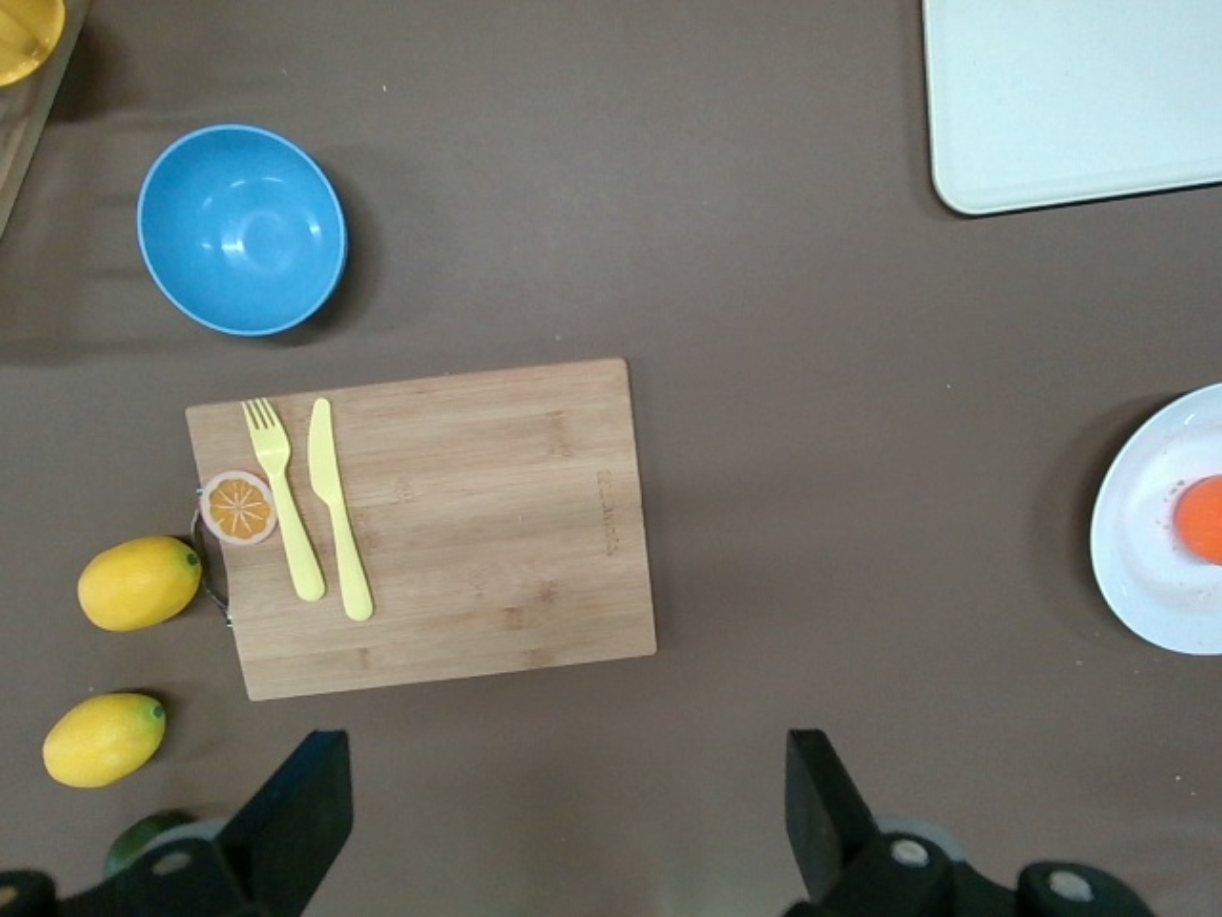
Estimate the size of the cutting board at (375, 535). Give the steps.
Actual span ≈ 32.5 cm
Edges: (222, 552), (639, 506)
Span in pixels = √((639 - 222)² + (552 - 506)²) = 420 px
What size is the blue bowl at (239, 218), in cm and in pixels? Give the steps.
Actual span ≈ 13.5 cm
Edges: (171, 299), (310, 160)
Span in pixels = √((310 - 171)² + (299 - 160)²) = 197 px
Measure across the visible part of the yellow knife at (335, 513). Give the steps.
Actual span ≈ 17.0 cm
Edges: (313, 405), (358, 620)
Span in pixels = √((358 - 313)² + (620 - 405)²) = 220 px
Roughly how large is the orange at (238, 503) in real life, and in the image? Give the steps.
Actual span ≈ 5.6 cm
Edges: (238, 470), (238, 543)
Span in pixels = 543 - 470 = 73 px
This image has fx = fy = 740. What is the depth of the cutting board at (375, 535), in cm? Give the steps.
Depth = focal length · actual span / span in pixels = 740 · 32.5 / 420 = 57.3 cm
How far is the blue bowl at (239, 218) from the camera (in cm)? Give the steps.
Depth = focal length · actual span / span in pixels = 740 · 13.5 / 197 = 50.7 cm
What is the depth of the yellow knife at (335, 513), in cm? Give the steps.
Depth = focal length · actual span / span in pixels = 740 · 17.0 / 220 = 57.2 cm
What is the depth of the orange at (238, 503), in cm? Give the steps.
Depth = focal length · actual span / span in pixels = 740 · 5.6 / 73 = 56.8 cm
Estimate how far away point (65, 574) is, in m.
0.578
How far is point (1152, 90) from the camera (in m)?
0.546
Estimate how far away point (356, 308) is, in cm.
55.3
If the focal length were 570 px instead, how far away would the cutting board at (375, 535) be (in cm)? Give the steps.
Depth = focal length · actual span / span in pixels = 570 · 32.5 / 420 = 44.1 cm
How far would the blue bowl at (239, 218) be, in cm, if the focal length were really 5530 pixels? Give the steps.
Depth = focal length · actual span / span in pixels = 5530 · 13.5 / 197 = 379.0 cm
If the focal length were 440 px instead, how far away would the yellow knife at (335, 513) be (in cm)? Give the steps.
Depth = focal length · actual span / span in pixels = 440 · 17.0 / 220 = 34.0 cm
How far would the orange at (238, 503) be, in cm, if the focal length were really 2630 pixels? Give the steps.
Depth = focal length · actual span / span in pixels = 2630 · 5.6 / 73 = 201.8 cm
